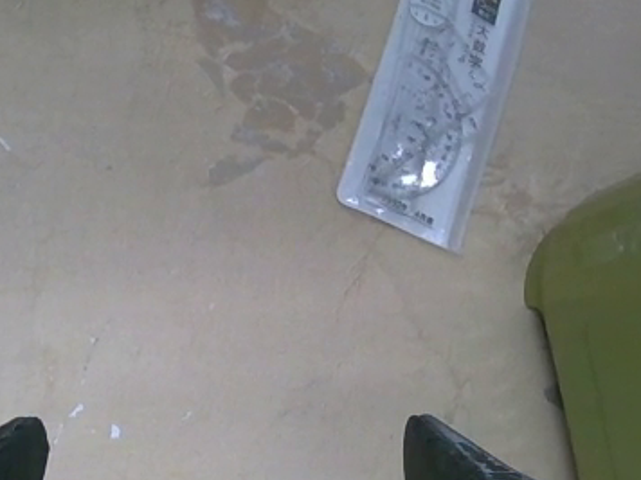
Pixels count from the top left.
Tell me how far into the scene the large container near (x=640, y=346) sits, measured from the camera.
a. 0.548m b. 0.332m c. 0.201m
b
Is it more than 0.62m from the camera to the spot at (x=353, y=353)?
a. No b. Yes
a
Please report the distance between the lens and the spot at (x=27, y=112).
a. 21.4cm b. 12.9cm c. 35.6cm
c
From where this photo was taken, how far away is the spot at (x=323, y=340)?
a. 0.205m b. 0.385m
b
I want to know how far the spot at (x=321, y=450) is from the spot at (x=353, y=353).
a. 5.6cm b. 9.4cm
a
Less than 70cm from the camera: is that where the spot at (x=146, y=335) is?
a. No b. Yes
b
